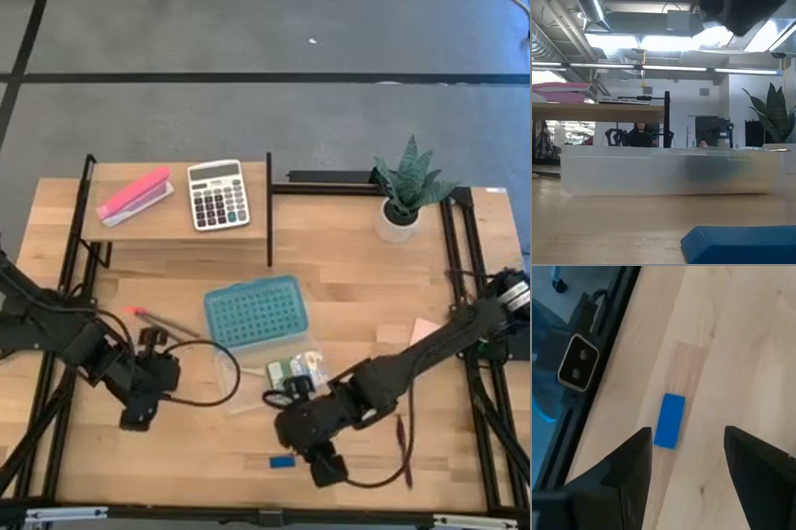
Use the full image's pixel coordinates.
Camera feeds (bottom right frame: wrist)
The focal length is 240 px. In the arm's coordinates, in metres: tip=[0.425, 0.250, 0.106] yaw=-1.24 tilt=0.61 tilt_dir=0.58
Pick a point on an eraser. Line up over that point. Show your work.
Eraser: pixel (669, 419)
Spot straight below the gripper: (700, 445)
Error right in the picture ≈ -0.028 m
Error up in the picture ≈ 0.024 m
Picture right, in the arm's axes = (cos(yaw), sin(yaw)) = (cos(-1.24), sin(-1.24)) = (0.325, -0.946)
Picture up, in the arm's axes = (-sin(yaw), cos(yaw)) = (0.946, 0.325)
Move = error right × picture right + error up × picture up = -0.028 × (0.325, -0.946) + 0.024 × (0.946, 0.325) = (0.014, 0.034) m
New position = tip + move = (0.425, 0.250) + (0.014, 0.034) = (0.439, 0.284) m
Length of the move = √(0.014² + 0.034²) = 0.037 m
Lined up already (within 0.02 m)? 0.037 ≥ 0.02, so no
